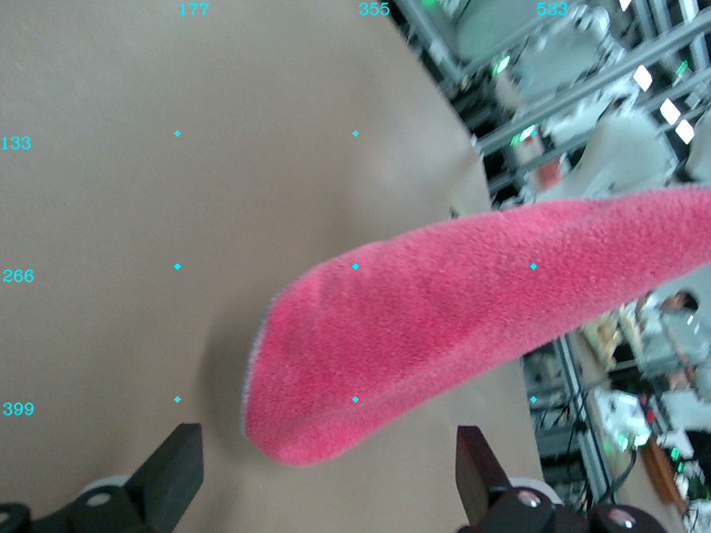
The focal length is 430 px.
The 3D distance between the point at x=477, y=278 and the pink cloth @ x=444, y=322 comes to 26 mm.
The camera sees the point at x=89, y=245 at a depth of 287 mm.
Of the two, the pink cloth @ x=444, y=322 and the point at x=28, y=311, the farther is the point at x=28, y=311.
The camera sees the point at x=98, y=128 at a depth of 327 mm.
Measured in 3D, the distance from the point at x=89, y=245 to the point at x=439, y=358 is 241 mm.
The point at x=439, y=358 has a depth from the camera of 209 mm.
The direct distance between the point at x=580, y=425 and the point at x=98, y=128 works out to 1508 mm.
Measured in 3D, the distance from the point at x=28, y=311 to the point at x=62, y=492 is 101 mm.
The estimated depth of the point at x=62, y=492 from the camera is 225 mm.
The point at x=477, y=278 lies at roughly 199 mm from the camera.
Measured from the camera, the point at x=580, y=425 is 1368 mm away.
